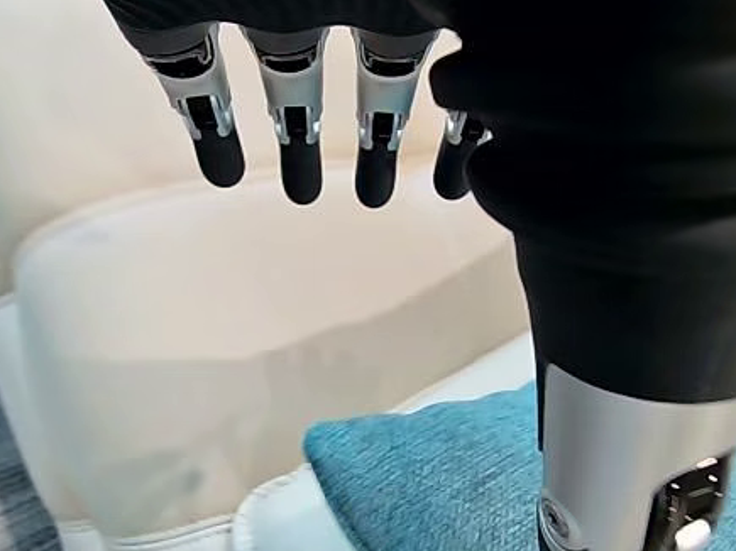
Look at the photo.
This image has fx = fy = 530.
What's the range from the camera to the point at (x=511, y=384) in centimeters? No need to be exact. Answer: 32 centimetres
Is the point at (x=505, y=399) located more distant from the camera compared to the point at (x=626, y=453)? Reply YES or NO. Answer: YES
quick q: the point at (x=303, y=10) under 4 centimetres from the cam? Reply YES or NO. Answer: NO
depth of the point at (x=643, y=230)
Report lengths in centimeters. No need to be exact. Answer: 6 centimetres
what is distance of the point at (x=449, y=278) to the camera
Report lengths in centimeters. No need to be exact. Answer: 37 centimetres
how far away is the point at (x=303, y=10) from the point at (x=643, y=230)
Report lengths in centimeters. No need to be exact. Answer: 6 centimetres
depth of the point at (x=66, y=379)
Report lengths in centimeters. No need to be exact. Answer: 28 centimetres
